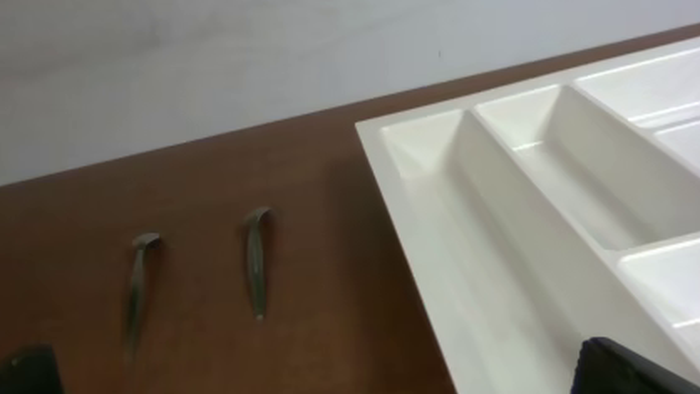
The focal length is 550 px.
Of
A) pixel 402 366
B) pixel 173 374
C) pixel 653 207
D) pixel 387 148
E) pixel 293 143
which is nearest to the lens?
pixel 402 366

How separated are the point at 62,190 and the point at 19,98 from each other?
4.61 inches

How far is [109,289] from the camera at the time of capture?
1.363 feet

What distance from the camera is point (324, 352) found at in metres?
0.323

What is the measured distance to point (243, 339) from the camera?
34.4 centimetres

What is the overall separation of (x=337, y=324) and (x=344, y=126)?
0.931ft

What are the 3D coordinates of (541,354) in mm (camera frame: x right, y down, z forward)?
(102, 84, 299)

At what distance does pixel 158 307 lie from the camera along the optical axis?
1.262 ft

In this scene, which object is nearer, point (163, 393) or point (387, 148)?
point (163, 393)

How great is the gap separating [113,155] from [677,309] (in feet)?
1.902

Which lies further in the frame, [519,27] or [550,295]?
[519,27]

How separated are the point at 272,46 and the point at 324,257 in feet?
0.960

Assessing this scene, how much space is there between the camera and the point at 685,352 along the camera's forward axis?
0.221 metres

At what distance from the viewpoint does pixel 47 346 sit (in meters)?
0.373

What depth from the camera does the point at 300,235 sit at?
42.7cm

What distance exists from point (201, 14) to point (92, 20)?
0.116 metres

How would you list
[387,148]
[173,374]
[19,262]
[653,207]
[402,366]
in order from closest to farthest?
1. [402,366]
2. [173,374]
3. [653,207]
4. [387,148]
5. [19,262]

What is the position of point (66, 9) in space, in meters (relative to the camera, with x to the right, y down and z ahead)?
(-0.300, -0.198, 0.549)

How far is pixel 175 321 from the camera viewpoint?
37.1 cm

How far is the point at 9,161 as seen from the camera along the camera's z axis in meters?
0.624

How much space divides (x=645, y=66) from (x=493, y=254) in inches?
8.58

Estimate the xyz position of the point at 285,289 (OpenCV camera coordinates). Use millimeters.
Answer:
(-45, 63, 377)

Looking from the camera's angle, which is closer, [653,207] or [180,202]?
[653,207]
